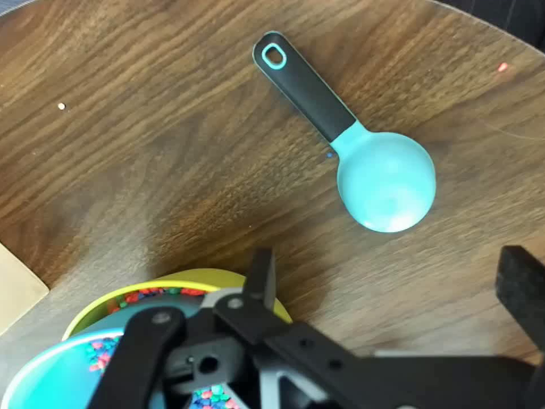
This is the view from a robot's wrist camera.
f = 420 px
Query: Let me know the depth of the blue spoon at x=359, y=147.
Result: Looks like 0.255 meters.
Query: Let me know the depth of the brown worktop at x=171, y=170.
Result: Looks like 0.296 meters.
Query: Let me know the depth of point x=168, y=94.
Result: Looks like 0.274 meters.
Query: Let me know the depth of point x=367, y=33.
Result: Looks like 0.240 meters.
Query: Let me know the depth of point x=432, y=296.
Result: Looks like 0.306 meters.
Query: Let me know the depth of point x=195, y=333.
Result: Looks like 0.113 meters.
